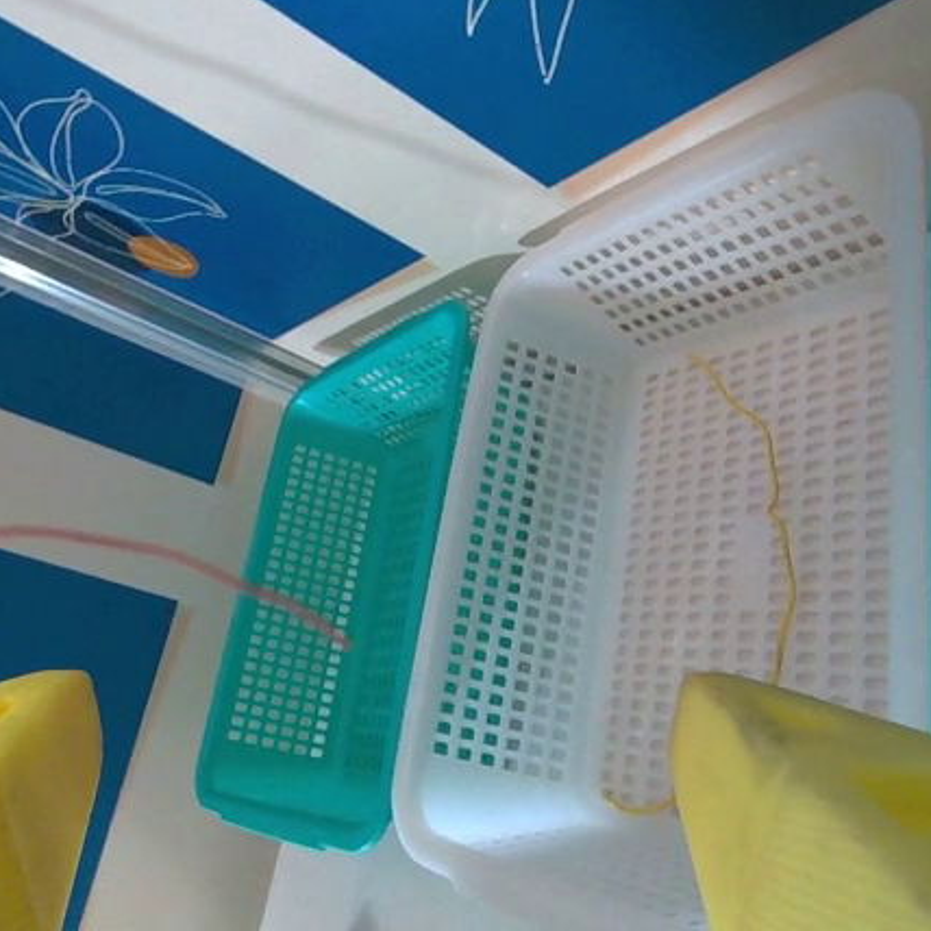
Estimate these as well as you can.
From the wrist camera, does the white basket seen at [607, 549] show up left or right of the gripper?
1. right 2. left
1
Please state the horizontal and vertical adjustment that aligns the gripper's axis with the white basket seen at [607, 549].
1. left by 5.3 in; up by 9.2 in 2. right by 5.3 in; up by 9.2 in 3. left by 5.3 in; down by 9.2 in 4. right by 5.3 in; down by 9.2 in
4
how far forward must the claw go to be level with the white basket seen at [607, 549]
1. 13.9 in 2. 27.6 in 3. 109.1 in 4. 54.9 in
1
